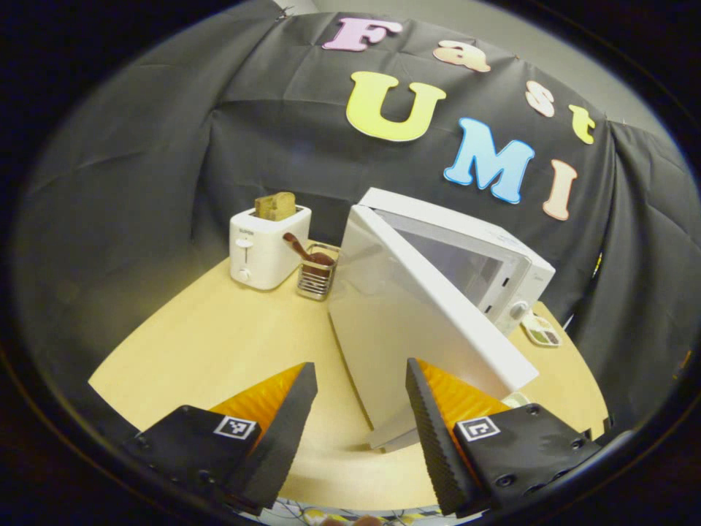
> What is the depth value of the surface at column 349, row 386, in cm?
33
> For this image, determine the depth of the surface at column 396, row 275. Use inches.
9
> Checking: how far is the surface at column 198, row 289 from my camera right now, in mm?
450
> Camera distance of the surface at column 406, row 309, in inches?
8
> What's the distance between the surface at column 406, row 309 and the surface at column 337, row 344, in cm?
26
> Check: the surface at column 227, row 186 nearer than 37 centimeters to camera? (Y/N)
N
